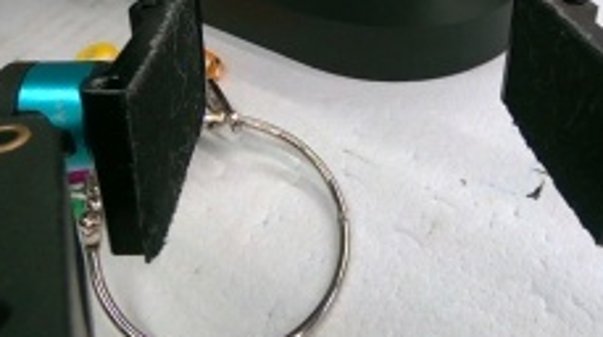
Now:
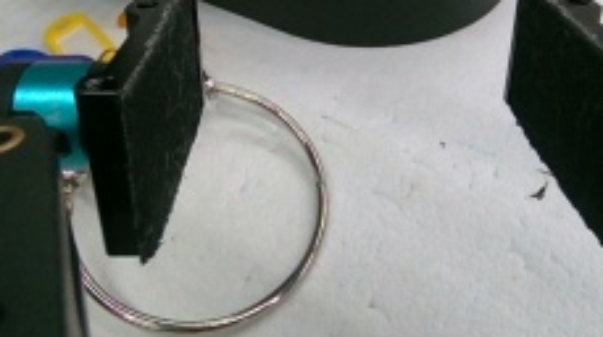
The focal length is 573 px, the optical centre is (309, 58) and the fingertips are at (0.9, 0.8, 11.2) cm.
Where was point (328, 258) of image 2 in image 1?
[349, 295]
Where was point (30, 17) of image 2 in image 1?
[58, 45]
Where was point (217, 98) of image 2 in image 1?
[241, 131]
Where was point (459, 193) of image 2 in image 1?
[480, 232]
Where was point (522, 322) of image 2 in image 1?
out of view
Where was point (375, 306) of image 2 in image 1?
out of view
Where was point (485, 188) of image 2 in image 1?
[506, 227]
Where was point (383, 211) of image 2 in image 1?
[404, 249]
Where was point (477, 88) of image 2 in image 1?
[498, 125]
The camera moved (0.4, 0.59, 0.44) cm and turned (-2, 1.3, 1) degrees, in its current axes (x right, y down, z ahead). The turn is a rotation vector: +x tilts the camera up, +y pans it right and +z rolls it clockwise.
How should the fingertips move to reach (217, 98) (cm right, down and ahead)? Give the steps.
Match in image 1: (241, 131)
Lens distortion: small
Without the rotation = (241, 131) rotated by (2, -1.3, -1) degrees = (229, 112)
Parallax in y = 112 − 98 = 14 px
Pixels from centre = 112 − 58 = 54 px
Depth = (focal length × move down − pixels from centre × move ahead) / parallax = (573 × 0.59 − 54 × 0.44) / 14 = (338.07 − 23.76) / 14 = 314.31 / 14 = 22.5 cm
Right of the camera = (x − centre x) × depth / focal length = (217 − 309) × 22.5 / 573 = -3.6 cm
Down from the camera = (y − centre y) × depth / focal length = (98 − 58) × 22.5 / 573 = 1.6 cm
Offset = (right, down, depth) − fingertips = (-3.6, 1.6, 22.5) − (0.9, 0.8, 11.2) = (-4.5, 0.8, 11.3) cm
Would closing now pinch that exact spot? no
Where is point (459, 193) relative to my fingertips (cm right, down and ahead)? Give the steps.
Match in image 1: (480, 232)
Lens distortion: small, but the shift is too small to rely on once the turn is undone
Depth by eye ≈ 19.0 cm
Right of the camera = (x − centre x) × depth / focal length = (459 − 309) × 19.0 / 573 = 5.0 cm
Down from the camera = (y − centre y) × depth / focal length = (193 − 58) × 19.0 / 573 = 4.5 cm
Offset = (right, down, depth) − fingertips = (5.0, 4.5, 19.0) − (0.9, 0.8, 11.2) = (4.1, 3.7, 7.8) cm
Would closing now pinch that exact spot? no
